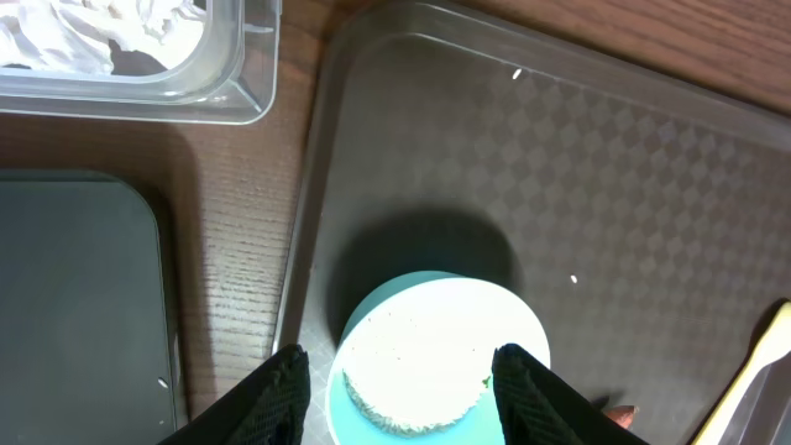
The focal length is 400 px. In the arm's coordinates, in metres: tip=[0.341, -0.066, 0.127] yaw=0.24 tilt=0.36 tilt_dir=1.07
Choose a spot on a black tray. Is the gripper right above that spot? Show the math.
Black tray: pixel (523, 165)
Going straight down, the gripper lands at: (336, 238)
Gap right in the picture ~ 0.112 m
Gap up in the picture ~ 0.041 m
Picture right, in the arm's axes = (cos(yaw), sin(yaw)) = (cos(0.24), sin(0.24)) = (0.971, 0.238)
Picture up, in the arm's axes = (-sin(yaw), cos(yaw)) = (-0.238, 0.971)
Move = gap right * picture right + gap up * picture up = 0.112 * (0.971, 0.238) + 0.041 * (-0.238, 0.971) = (0.099, 0.066) m
New position = tip + move = (0.341, -0.066) + (0.099, 0.066) = (0.440, 0.000) m
Length of the move = sqrt(0.099**2 + 0.066**2) = 0.119 m
Lined up (within 0.02 m)? 0.119 >= 0.02, so no
